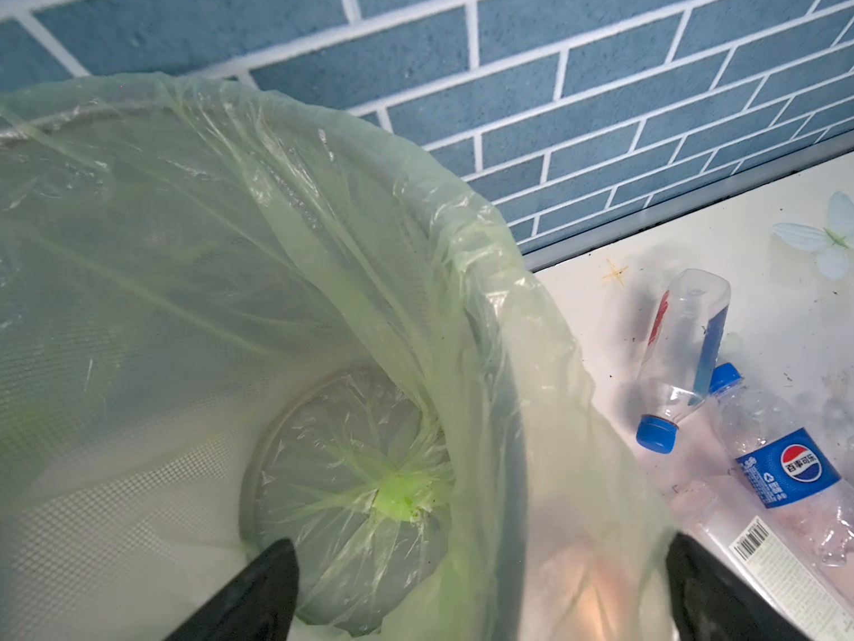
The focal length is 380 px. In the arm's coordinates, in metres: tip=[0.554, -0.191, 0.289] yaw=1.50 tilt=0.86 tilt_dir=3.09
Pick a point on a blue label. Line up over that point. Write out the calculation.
Blue label: at (787, 468)
Where the gripper would land: (485, 518)
Offset right in the picture ≈ 0.242 m
Offset up in the picture ≈ 0.033 m
Picture right, in the arm's axes = (cos(yaw), sin(yaw)) = (cos(1.50), sin(1.50)) = (0.071, 0.997)
Picture up, in the arm's axes = (-sin(yaw), cos(yaw)) = (-0.997, 0.071)
Move = offset right * picture right + offset up * picture up = 0.242 * (0.071, 0.997) + 0.033 * (-0.997, 0.071) = (-0.016, 0.244) m
Goal = tip + move = (0.554, -0.191) + (-0.016, 0.244) = (0.538, 0.053) m
Length of the move = sqrt((-0.016)^2 + 0.244^2) = 0.245 m
Lined up to begin with (within 0.02 m)? 0.245 >= 0.02, so no
